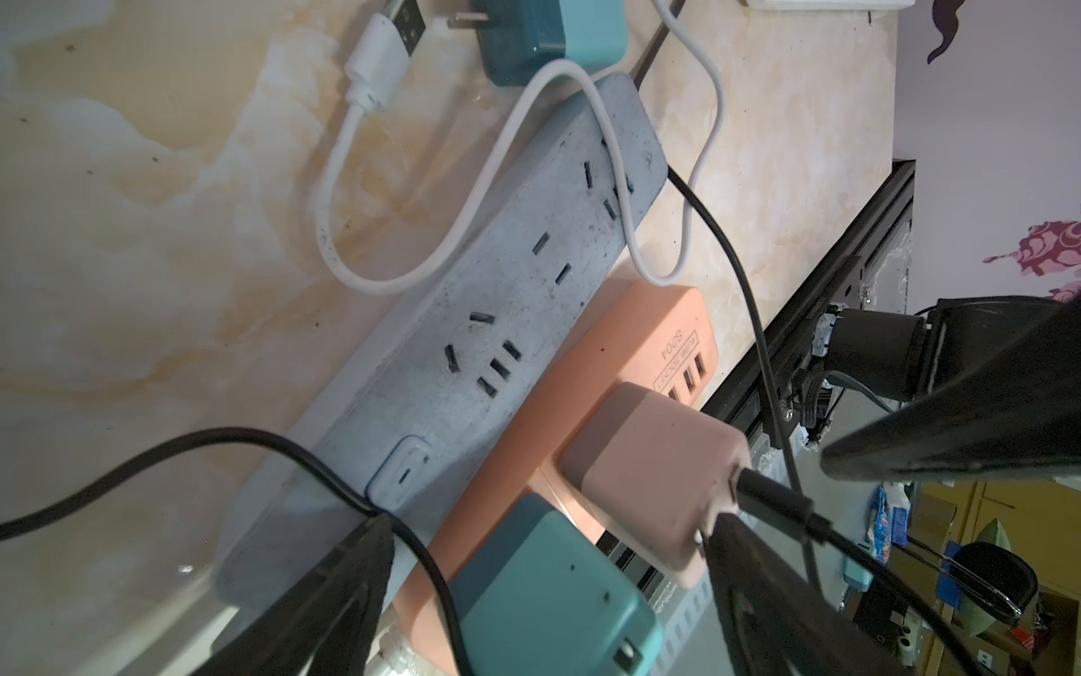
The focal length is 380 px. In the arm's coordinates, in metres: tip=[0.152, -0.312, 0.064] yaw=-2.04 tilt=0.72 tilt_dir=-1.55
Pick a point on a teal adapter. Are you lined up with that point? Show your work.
Teal adapter: at (550, 591)
Going straight down, the gripper lands at: (487, 491)
Error right in the image ≈ -0.001 m
Error up in the image ≈ -0.009 m
Image right, in the arm's axes = (cos(yaw), sin(yaw)) = (cos(-2.04), sin(-2.04)) = (-0.452, -0.892)
Image up, in the arm's axes = (-sin(yaw), cos(yaw)) = (0.892, -0.452)
Move = error right × image right + error up × image up = -0.001 × (-0.452, -0.892) + (-0.009) × (0.892, -0.452) = (-0.008, 0.005) m
Goal = tip + move = (0.152, -0.312) + (-0.008, 0.005) = (0.144, -0.307) m
Length of the move = √((-0.008)² + 0.005²) = 0.009 m
Lined up (within 0.02 m)? 0.009 < 0.02, so yes
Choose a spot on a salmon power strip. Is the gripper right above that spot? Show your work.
Salmon power strip: at (637, 340)
Going straight down, the gripper lands at: (487, 491)
Error right in the image ≈ 0.068 m
Error up in the image ≈ 0.037 m
Image right, in the arm's axes = (cos(yaw), sin(yaw)) = (cos(-2.04), sin(-2.04)) = (-0.452, -0.892)
Image up, in the arm's axes = (-sin(yaw), cos(yaw)) = (0.892, -0.452)
Move = error right × image right + error up × image up = 0.068 × (-0.452, -0.892) + 0.037 × (0.892, -0.452) = (0.002, -0.077) m
Goal = tip + move = (0.152, -0.312) + (0.002, -0.077) = (0.154, -0.389) m
Length of the move = √(0.002² + (-0.077)²) = 0.077 m
Lined up (within 0.02 m)? 0.077 ≥ 0.02, so no
